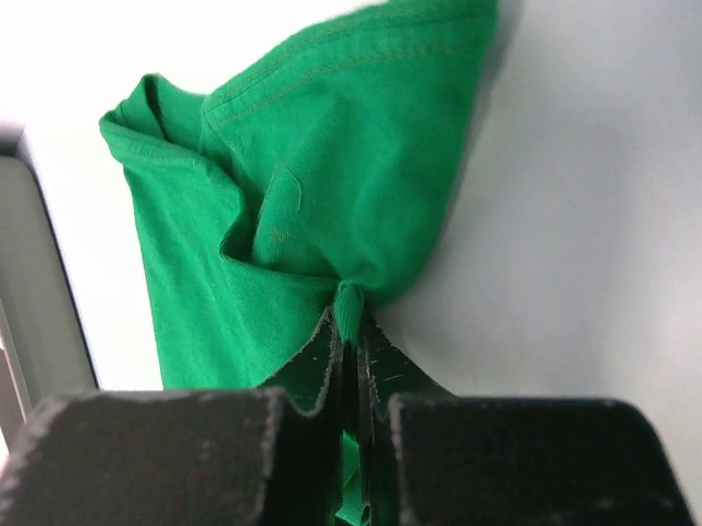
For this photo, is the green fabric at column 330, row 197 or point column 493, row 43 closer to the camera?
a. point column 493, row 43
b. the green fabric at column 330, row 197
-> a.
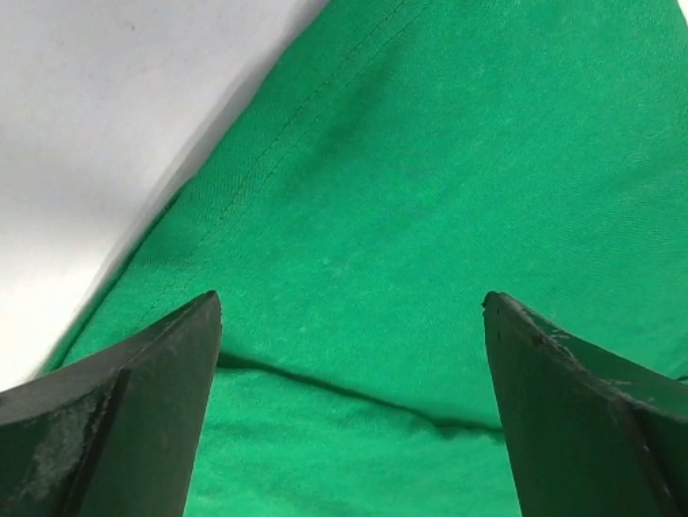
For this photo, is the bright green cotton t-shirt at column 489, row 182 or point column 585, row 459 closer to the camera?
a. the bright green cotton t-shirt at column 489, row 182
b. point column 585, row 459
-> b.
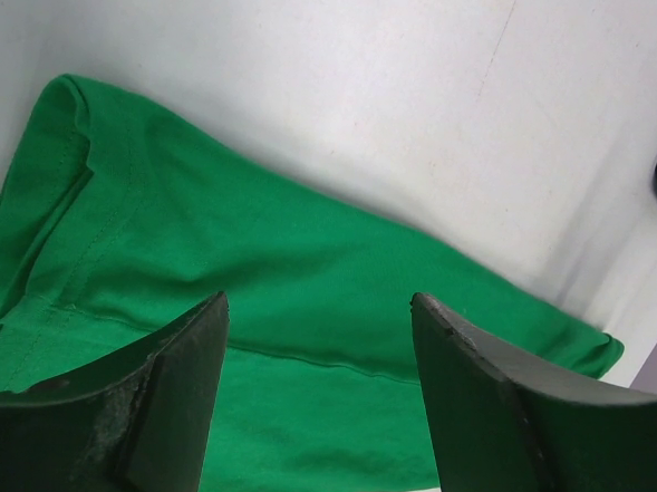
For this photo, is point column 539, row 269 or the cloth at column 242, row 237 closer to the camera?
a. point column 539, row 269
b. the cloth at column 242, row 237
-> b.
